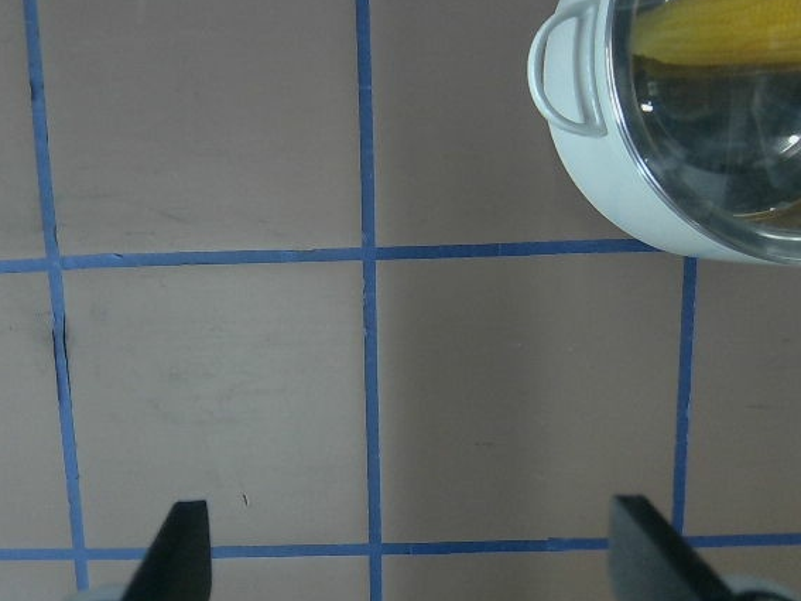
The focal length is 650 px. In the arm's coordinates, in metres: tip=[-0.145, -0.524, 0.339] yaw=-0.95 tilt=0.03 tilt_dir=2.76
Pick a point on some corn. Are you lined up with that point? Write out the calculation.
Corn: pixel (739, 24)
Where the gripper would land: (382, 298)
Gap right in the image ~ 0.208 m
Gap up in the image ~ 0.174 m
Image right, in the arm's axes = (cos(yaw), sin(yaw)) = (cos(-0.95), sin(-0.95)) = (0.582, -0.813)
Image up, in the arm's axes = (-sin(yaw), cos(yaw)) = (0.813, 0.582)
Move = gap right * image right + gap up * image up = 0.208 * (0.582, -0.813) + 0.174 * (0.813, 0.582) = (0.263, -0.068) m
Target = tip + move = (-0.145, -0.524) + (0.263, -0.068) = (0.118, -0.592) m
Length of the move = sqrt(0.263**2 + (-0.068)**2) = 0.272 m
Lined up (within 0.02 m)? 0.272 >= 0.02, so no
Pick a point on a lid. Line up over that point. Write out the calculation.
Lid: pixel (705, 20)
Where the gripper would land: (382, 298)
Gap right in the image ~ 0.189 m
Gap up in the image ~ 0.177 m
Image right, in the arm's axes = (cos(yaw), sin(yaw)) = (cos(-0.95), sin(-0.95)) = (0.582, -0.813)
Image up, in the arm's axes = (-sin(yaw), cos(yaw)) = (0.813, 0.582)
Move = gap right * image right + gap up * image up = 0.189 * (0.582, -0.813) + 0.177 * (0.813, 0.582) = (0.254, -0.051) m
Target = tip + move = (-0.145, -0.524) + (0.254, -0.051) = (0.109, -0.575) m
Length of the move = sqrt(0.254**2 + (-0.051)**2) = 0.259 m
Lined up to begin with (within 0.02 m)? 0.259 >= 0.02, so no
